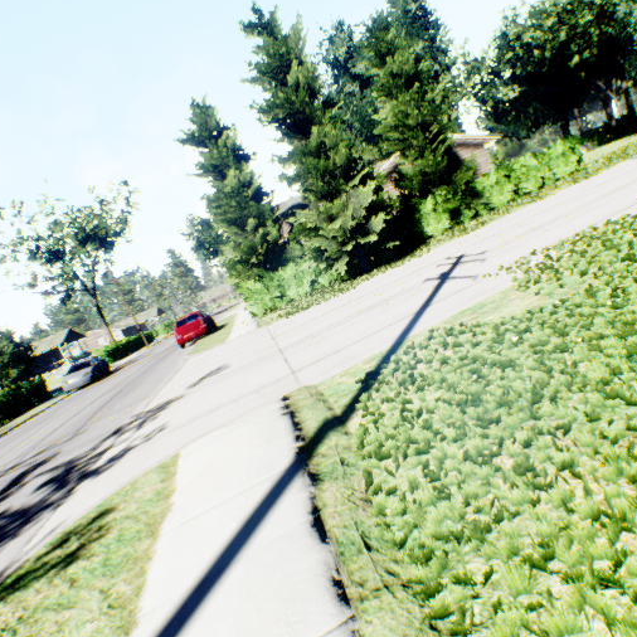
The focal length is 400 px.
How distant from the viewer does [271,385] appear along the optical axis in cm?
653

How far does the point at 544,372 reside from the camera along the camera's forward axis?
122 inches

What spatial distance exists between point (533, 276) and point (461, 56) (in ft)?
176

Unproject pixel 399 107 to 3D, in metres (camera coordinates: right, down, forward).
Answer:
(4.47, -11.51, 21.36)

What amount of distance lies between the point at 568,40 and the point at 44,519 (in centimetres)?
7020

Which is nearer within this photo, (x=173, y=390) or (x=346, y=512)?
(x=346, y=512)

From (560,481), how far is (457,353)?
2.30 meters

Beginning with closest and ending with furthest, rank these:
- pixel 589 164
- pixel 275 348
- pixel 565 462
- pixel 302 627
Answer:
1. pixel 302 627
2. pixel 565 462
3. pixel 275 348
4. pixel 589 164

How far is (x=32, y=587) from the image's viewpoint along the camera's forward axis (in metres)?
3.40

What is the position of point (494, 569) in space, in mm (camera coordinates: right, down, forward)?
(783, 1111, 1775)

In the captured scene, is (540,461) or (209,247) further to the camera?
(209,247)

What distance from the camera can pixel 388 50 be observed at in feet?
71.5

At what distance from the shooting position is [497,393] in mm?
3099

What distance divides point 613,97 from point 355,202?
81.7 meters

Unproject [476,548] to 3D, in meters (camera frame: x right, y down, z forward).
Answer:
(0.76, 1.10, 1.92)

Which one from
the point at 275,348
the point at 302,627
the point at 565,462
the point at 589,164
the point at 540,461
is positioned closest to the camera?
the point at 302,627

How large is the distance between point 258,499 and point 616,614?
7.55 ft

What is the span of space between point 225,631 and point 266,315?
1818 centimetres

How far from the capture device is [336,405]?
177 inches

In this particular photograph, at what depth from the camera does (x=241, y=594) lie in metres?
2.23

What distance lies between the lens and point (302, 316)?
44.9 feet

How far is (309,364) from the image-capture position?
6.87 m

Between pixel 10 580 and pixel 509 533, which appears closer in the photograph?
pixel 509 533
